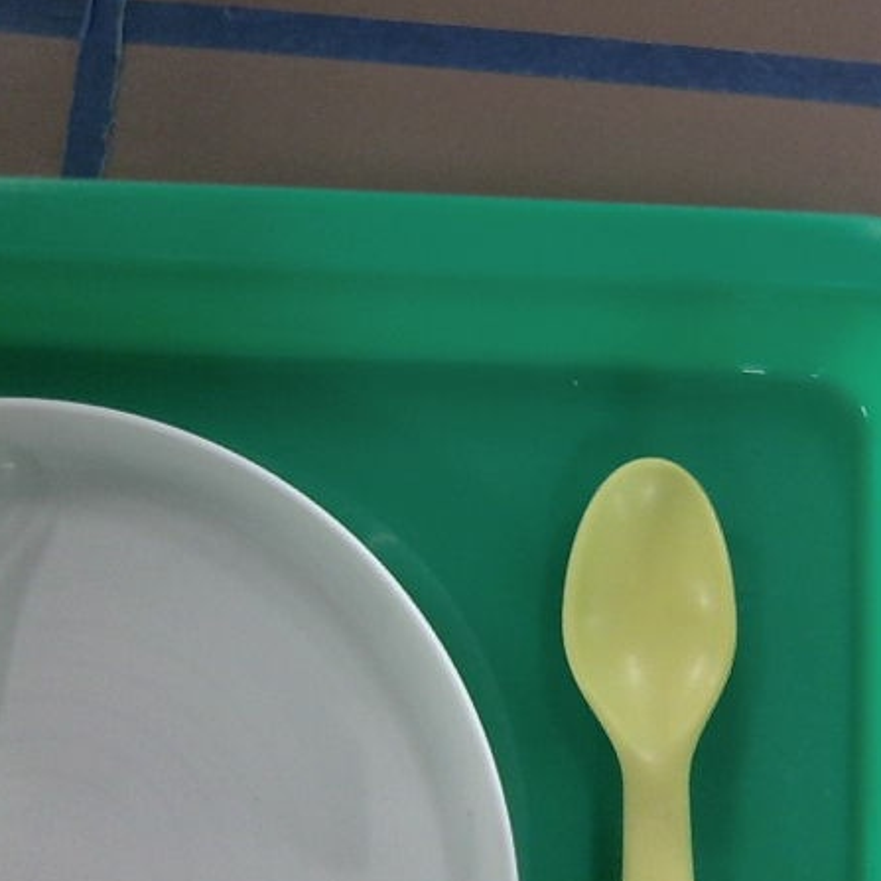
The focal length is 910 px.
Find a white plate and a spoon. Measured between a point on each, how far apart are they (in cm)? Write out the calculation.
White plate: at (211, 714), depth ≈ 17.5 cm
Spoon: at (649, 594), depth ≈ 17.8 cm
Difference across the image ≈ 8.7 cm
Depth difference = 17.8 − 17.5 = 0.3 cm
Total distance = √(difference across the image² + depth difference²) = √(8.7² + 0.3²) = 8.7 cm
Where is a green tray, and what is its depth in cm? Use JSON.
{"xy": [444, 363], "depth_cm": 18.8}
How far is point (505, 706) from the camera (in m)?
0.184
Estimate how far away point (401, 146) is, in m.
0.198
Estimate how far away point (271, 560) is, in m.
0.172
